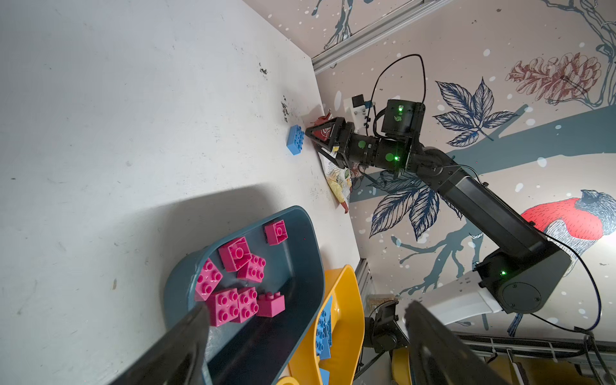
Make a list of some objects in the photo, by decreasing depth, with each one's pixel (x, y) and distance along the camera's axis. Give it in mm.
pink toy brick: [276, 232]; 363 mm
pink toy brick: [270, 305]; 306 mm
pink toy brick: [253, 271]; 301 mm
dark teal plastic bin: [257, 351]; 284 mm
pink toy brick: [248, 307]; 284 mm
pink toy brick: [235, 254]; 279 mm
pink toy brick: [222, 305]; 251 mm
pink toy brick: [209, 276]; 246 mm

